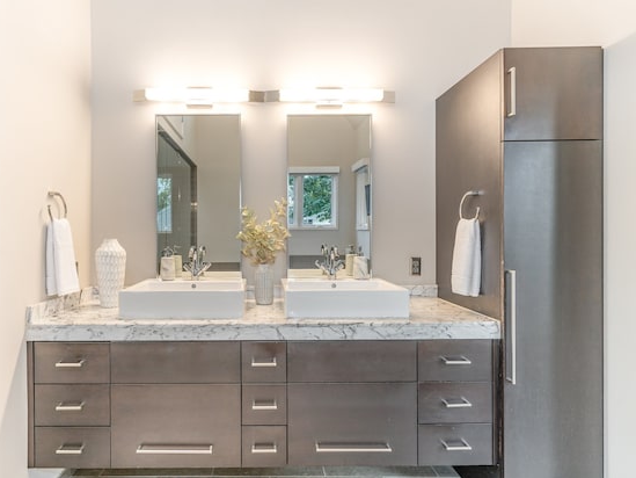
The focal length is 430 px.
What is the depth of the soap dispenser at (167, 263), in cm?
251.0
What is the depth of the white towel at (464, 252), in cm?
199.9
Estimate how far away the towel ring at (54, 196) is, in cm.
207.8
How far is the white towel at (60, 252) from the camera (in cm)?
200.8
